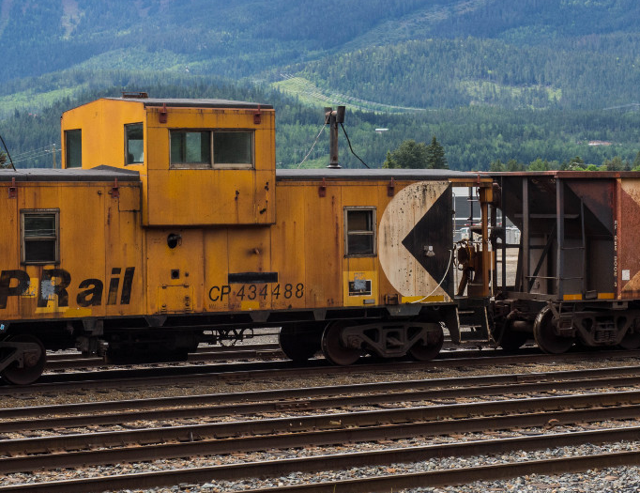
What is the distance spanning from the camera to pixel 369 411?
1460 centimetres

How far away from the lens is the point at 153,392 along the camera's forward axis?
16.7m

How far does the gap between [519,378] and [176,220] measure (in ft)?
20.2

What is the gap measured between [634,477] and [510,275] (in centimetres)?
1604

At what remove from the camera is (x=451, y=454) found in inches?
485

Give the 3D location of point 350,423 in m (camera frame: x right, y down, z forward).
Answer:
(0.39, 2.31, 14.18)

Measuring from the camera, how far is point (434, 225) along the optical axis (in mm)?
20027

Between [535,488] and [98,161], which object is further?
[98,161]

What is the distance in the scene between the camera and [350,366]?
63.8ft

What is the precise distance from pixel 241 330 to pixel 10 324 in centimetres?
410

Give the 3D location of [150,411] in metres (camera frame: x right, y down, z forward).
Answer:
(-2.27, 2.21, 14.43)

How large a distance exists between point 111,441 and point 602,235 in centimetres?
1188

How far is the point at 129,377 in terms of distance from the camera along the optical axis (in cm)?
1864

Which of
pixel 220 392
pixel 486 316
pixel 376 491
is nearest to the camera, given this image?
pixel 376 491

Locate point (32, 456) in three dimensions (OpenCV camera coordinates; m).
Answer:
(-3.19, 2.33, 11.90)

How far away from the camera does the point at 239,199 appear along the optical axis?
59.5 ft

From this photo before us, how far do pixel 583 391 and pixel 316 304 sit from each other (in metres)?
4.73

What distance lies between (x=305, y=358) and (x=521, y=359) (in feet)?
13.2

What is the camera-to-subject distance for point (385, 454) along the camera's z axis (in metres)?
11.9

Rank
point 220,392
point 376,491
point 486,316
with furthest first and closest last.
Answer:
point 486,316
point 220,392
point 376,491

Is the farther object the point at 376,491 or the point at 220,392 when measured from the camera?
the point at 220,392

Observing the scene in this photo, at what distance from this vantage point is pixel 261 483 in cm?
1106
